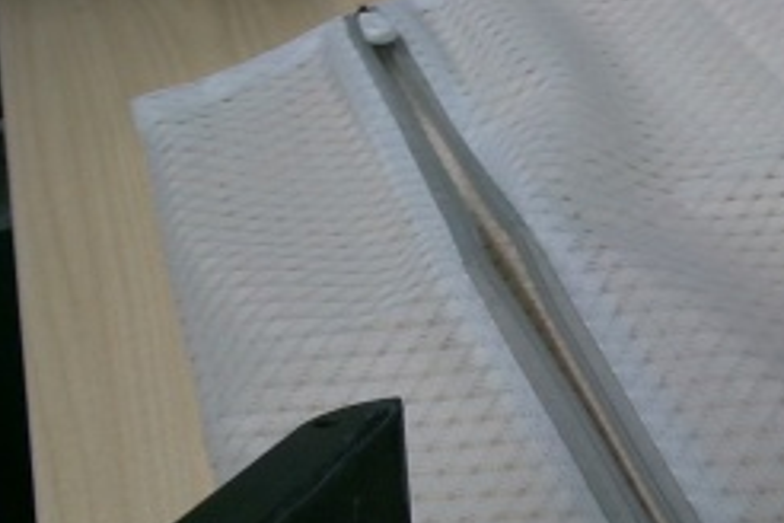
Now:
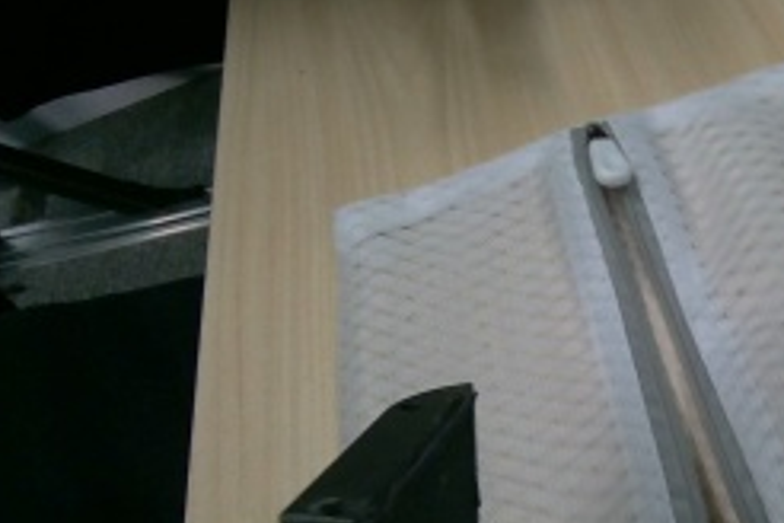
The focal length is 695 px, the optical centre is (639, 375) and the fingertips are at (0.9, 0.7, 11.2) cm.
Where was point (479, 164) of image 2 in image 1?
[265, 52]
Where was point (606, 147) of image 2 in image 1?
[372, 16]
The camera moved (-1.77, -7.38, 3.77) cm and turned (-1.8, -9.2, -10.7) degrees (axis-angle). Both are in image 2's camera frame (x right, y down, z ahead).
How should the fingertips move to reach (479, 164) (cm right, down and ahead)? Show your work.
Match in image 1: (265, 52)
Lens distortion: small
Corrected for the turn = (265, 52) rotated by (1.8, 9.2, 10.7) degrees = (457, -5)
Disparity in y = -5 - 164 = -169 px
Pixels from centre = -5 - 375 = -380 px
Depth = (focal length * move down - pixels from centre * move ahead) / disparity = (695 * (-7.38) - (-380) * 3.77) / (-169) = (-5129.1 - (-1432.6)) / (-169) = -3696.5 / (-169) = 21.9 cm
Right of the camera = (x - centre x) * depth / focal length = (479 - 639) * 21.9 / 695 = -5.0 cm
Down from the camera = (y - centre y) * depth / focal length = (164 - 375) * 21.9 / 695 = -6.6 cm
From the fingertips = (right, down, depth) - fingertips = (-5.0, -6.6, 21.9) - (0.9, 0.7, 11.2) = (-5.9, -7.3, 10.7) cm
Between the fingers? no
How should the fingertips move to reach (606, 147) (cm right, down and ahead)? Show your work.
Match in image 1: (372, 16)
Lens distortion: small
Corrected for the turn = (372, 16) rotated by (1.8, 9.2, 10.7) degrees = (560, -30)
Disparity in y = -30 - 147 = -177 px
Pixels from centre = -30 - 375 = -405 px
Depth = (focal length * move down - pixels from centre * move ahead) / disparity = (695 * (-7.38) - (-405) * 3.77) / (-177) = (-5129.1 - (-1526.85)) / (-177) = -3602.25 / (-177) = 20.4 cm
Right of the camera = (x - centre x) * depth / focal length = (606 - 639) * 20.4 / 695 = -1.0 cm
Down from the camera = (y - centre y) * depth / focal length = (147 - 375) * 20.4 / 695 = -6.7 cm
From the fingertips = (right, down, depth) - fingertips = (-1.0, -6.7, 20.4) - (0.9, 0.7, 11.2) = (-1.9, -7.4, 9.2) cm
Between the fingers? no
